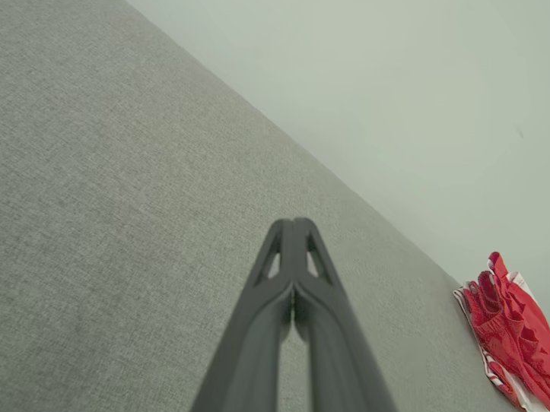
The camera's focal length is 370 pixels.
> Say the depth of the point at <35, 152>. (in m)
Approximately 0.19 m.
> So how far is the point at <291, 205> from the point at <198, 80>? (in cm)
Roughly 15 cm.
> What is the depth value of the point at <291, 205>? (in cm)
Roughly 33 cm from the viewpoint.
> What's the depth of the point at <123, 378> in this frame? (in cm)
Estimated at 16 cm.
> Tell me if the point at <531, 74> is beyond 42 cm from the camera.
yes
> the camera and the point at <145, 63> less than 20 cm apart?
no
